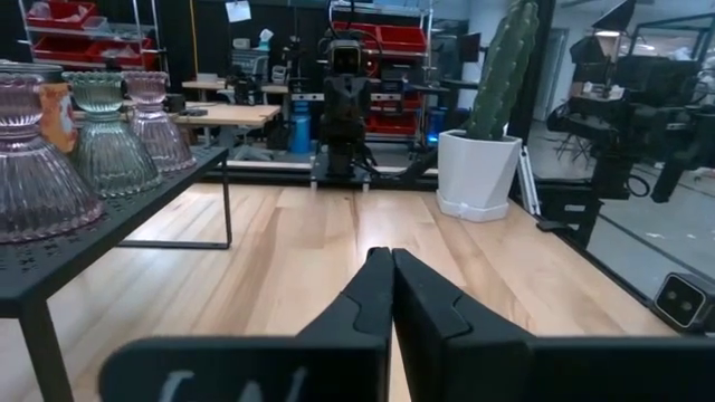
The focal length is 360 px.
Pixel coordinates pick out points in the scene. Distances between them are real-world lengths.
straight-line distance the point at 69,181 to the point at 583,187: 3.0 ft
distance to the point at 415,24 minus distance to the point at 69,181: 14.0 ft
distance the point at 545,283 to the point at 254,26: 16.3 ft
the point at 254,26 z distance from camera: 14.9 ft
the point at 545,283 distance to camera: 1.5 ft
nearer of the point at 583,187 and the point at 274,93: the point at 583,187
camera depth of the point at 160,58: 13.8 ft
